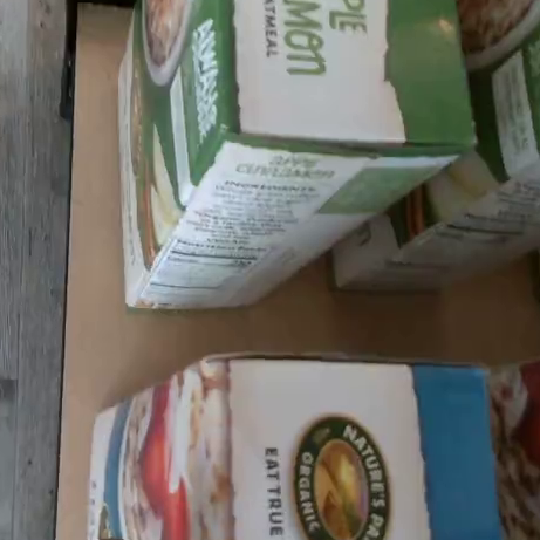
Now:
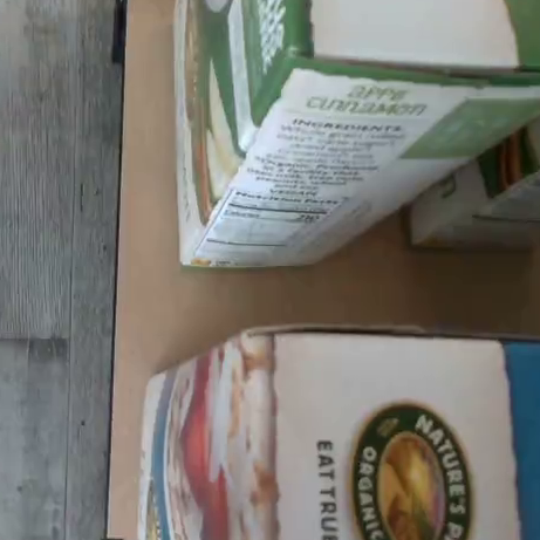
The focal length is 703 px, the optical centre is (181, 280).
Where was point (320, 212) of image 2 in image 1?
[251, 258]
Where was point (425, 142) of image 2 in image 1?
[336, 200]
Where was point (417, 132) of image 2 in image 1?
[328, 193]
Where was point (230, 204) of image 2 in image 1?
[172, 251]
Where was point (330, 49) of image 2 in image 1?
[254, 127]
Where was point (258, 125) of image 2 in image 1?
[196, 185]
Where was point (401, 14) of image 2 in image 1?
[310, 99]
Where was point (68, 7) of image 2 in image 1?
[18, 66]
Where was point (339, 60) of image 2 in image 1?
[261, 136]
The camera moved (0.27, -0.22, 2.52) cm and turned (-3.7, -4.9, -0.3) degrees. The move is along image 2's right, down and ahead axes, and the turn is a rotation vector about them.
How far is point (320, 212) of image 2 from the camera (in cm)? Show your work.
Match in image 1: (251, 258)
Lens distortion: small
With the camera's turn undone = (251, 258) rotated by (3.7, 4.9, 0.3) degrees = (313, 212)
Parallax in x = 313 - 320 = -7 px, too small to triangulate
Estimated depth: about 23.0 cm
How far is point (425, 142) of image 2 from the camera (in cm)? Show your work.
Match in image 1: (336, 200)
Lens distortion: small
With the camera's turn undone = (336, 200) rotated by (3.7, 4.9, 0.3) degrees = (403, 152)
Parallax in x = 403 - 425 = -22 px
Pixels from centre = 403 - 181 = 222 px
Depth = (focal length * move right - pixels from centre * move ahead) / parallax = (703 * 0.27 - 222 * 2.52) / (-22) = (189.81 - 559.44) / (-22) = -369.63 / (-22) = 16.8 cm
